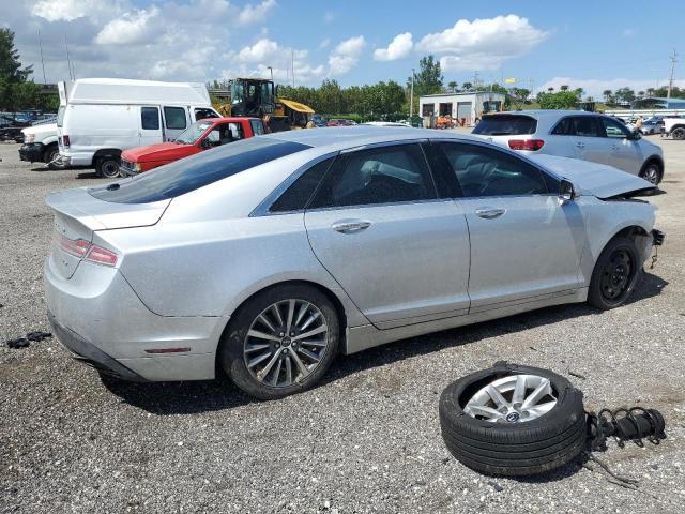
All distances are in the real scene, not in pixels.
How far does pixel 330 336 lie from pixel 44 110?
72.0m

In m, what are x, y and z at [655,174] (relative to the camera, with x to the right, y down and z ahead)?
(6.30, -1.67, 11.69)

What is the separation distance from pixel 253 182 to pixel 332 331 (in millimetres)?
1010

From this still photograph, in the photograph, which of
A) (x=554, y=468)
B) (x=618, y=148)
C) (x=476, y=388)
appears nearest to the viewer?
(x=554, y=468)

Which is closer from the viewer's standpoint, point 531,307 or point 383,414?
point 383,414

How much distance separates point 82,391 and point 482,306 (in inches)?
105

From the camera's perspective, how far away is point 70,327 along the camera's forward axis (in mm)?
3133

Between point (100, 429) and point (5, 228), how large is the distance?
6976mm

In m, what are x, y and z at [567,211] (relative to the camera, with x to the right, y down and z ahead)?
(1.71, -0.35, 4.40)

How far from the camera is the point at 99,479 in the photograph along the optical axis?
2736 mm

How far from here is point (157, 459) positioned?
9.48 ft

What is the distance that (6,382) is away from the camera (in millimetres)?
3643

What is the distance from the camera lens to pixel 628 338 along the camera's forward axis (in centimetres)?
432

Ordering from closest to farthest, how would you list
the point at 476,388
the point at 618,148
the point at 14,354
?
the point at 476,388, the point at 14,354, the point at 618,148

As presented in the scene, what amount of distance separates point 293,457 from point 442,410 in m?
0.78

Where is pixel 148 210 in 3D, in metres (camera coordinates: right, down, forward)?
(-1.06, -0.25, 3.17)

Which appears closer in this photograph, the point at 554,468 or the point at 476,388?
the point at 554,468

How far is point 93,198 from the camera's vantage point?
358cm

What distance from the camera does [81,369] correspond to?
3.84 meters

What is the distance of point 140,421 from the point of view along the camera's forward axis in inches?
127

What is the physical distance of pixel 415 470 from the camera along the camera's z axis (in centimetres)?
279

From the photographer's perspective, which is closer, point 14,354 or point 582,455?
point 582,455

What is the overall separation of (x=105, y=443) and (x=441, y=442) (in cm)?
174
